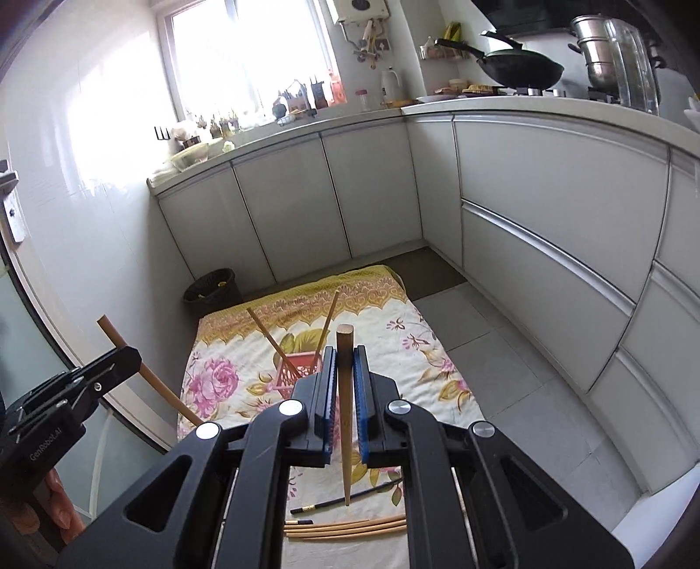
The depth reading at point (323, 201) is 47 in.
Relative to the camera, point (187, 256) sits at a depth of 46 in.
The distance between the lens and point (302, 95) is 52 in.
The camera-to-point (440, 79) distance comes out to 45 in.
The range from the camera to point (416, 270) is 53 in.
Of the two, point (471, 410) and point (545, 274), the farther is point (545, 274).
